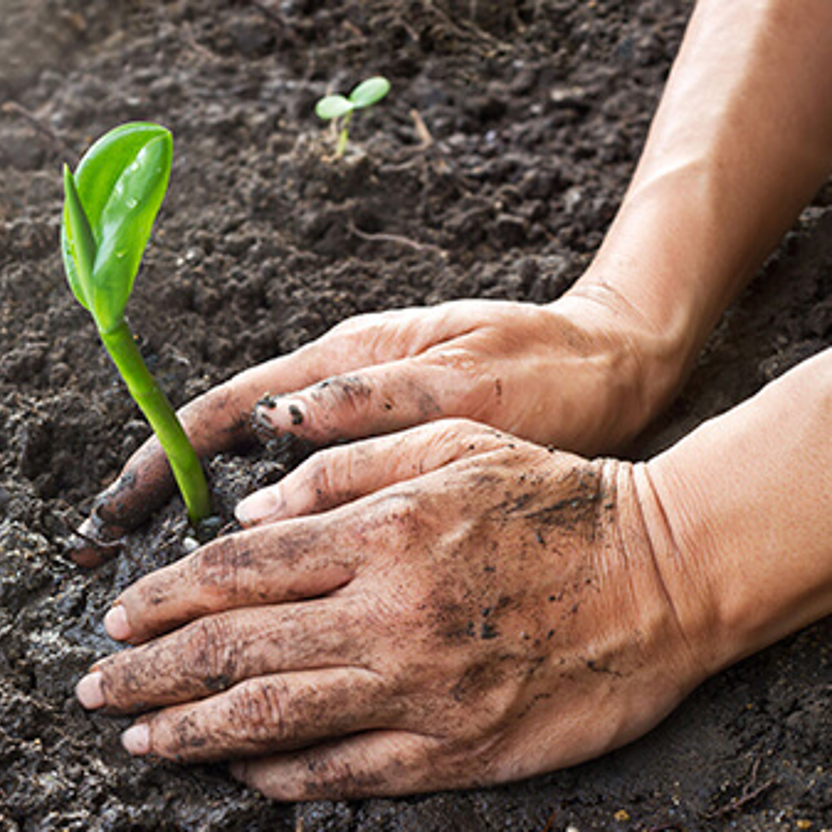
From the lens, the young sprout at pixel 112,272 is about 48.5 centimetres away.
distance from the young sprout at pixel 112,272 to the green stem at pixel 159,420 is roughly 5.9 centimetres
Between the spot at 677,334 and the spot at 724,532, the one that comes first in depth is the spot at 724,532.
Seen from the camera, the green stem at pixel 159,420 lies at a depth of 52.5 centimetres.
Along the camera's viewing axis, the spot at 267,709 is 49.7 centimetres out.
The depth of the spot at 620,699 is 49.6 centimetres.
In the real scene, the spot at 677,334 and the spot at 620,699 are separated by 15.0 centimetres, point to point.
